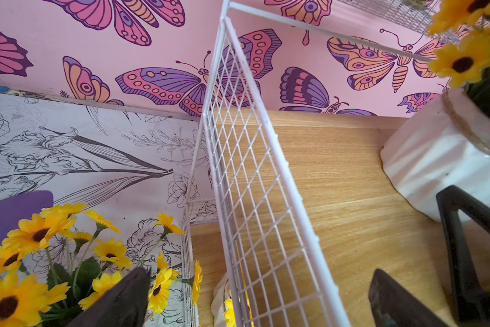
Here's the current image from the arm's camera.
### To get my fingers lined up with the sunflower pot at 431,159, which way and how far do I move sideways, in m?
0.134 metres right

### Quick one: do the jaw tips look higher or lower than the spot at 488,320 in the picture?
higher

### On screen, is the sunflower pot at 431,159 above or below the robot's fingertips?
above

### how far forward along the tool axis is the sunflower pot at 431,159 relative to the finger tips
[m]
0.093 metres

